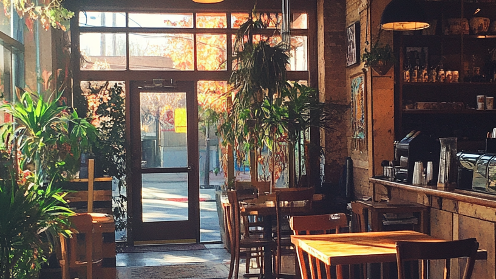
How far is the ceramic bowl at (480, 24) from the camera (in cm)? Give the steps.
Endpoints: (469, 23), (489, 23)
True size ≈ 24.7 cm
Apparent size = 489 - 469 = 20 px
Focal length ≈ 650 px
Depth = focal length × true size / apparent size = 650 × 24.7 / 20 = 802.8 cm
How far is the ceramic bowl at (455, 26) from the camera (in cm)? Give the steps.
Endpoints: (445, 26), (469, 26)
True size ≈ 28.3 cm
Apparent size = 469 - 445 = 24 px
Depth = focal length × true size / apparent size = 650 × 28.3 / 24 = 766.5 cm
